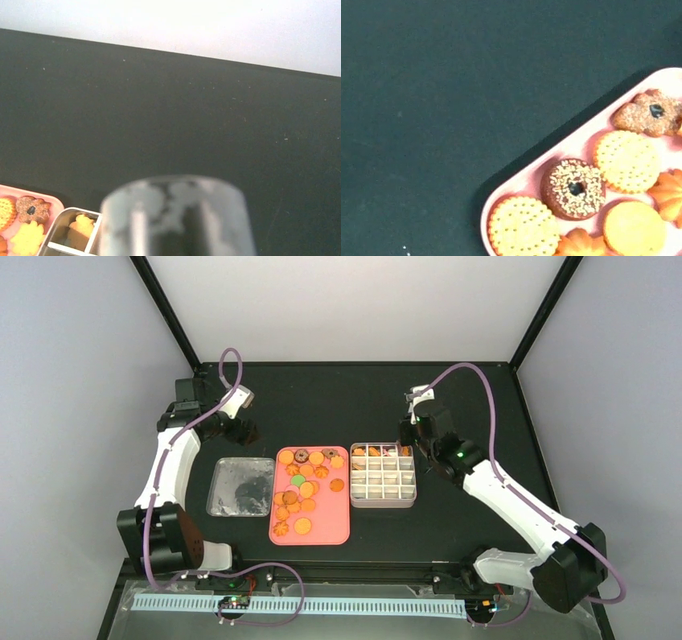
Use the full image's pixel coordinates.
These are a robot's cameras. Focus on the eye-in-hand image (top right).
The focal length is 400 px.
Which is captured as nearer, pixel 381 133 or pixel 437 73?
pixel 381 133

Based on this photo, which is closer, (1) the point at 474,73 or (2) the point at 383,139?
(2) the point at 383,139

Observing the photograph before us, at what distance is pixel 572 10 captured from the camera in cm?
36.4

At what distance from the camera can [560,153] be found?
1.010 feet

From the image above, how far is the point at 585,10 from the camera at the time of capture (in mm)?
366

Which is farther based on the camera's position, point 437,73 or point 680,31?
point 680,31

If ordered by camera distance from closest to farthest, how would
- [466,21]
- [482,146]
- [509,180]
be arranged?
[509,180]
[482,146]
[466,21]

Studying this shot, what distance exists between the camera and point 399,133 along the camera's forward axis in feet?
0.981

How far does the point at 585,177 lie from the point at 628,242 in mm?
52

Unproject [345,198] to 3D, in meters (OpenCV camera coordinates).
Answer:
(-0.119, 0.051, 0.275)

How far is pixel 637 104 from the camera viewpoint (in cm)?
32.8

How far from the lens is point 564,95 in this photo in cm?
33.3

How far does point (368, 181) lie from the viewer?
0.282 meters

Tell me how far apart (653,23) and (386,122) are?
24.2cm

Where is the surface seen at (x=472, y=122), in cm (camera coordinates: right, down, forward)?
(-3.1, -0.4, 31.2)

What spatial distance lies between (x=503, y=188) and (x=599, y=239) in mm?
74

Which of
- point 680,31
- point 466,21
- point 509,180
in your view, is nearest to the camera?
point 509,180

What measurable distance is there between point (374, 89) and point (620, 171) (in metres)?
0.194

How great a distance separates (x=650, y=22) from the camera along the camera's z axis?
37.2 centimetres

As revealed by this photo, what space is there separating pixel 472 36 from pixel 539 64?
6.0 cm

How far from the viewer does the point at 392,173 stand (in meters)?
0.287

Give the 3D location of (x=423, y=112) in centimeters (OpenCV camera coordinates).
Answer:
(-6.9, -1.2, 30.8)

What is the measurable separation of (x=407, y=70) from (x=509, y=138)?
0.098 metres
